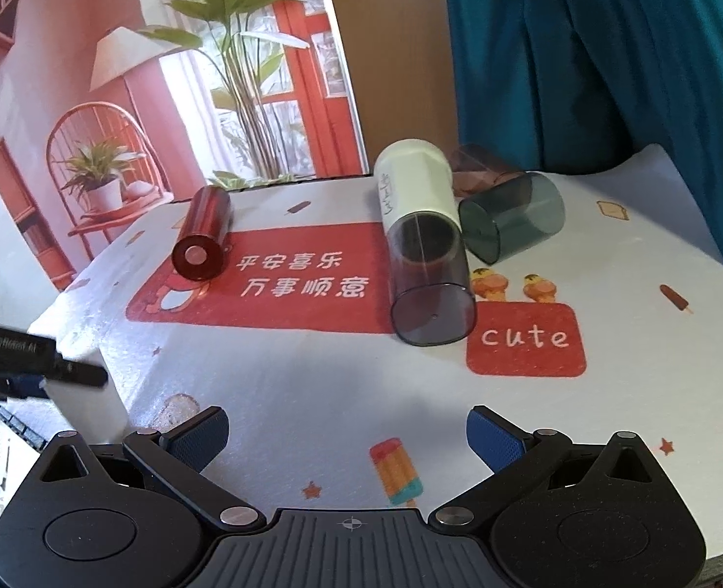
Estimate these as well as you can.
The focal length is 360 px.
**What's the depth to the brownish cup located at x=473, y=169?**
Approx. 38.2 centimeters.

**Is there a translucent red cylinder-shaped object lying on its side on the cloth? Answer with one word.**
Yes

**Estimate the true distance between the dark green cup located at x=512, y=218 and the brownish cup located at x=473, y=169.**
Approx. 10.5 centimeters.

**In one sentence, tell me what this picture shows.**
Several cups or tumblers in different colours lie on a white printed cloth in front of your open gripper.

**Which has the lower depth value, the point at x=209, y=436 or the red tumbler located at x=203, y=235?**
The point at x=209, y=436.

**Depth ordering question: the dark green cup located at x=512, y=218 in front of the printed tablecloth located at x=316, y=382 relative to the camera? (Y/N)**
N.

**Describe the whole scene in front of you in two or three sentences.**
Your two black fingers with blue pads are at the bottom of the view, open above a pale surface decorated with red panels, ice lollies and stars. Toward the back lie a red cylinder, a cream one, and smoky, greenish and brownish translucent cups. Behind them are a picture of a pink room with plants, a brown panel and teal fabric, and part of another black device is visible on the left.

